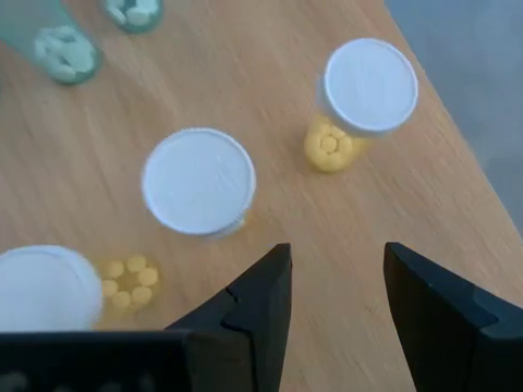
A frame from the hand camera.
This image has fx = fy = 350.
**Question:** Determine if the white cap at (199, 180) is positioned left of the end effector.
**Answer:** yep

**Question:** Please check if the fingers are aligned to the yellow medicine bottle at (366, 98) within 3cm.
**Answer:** nope

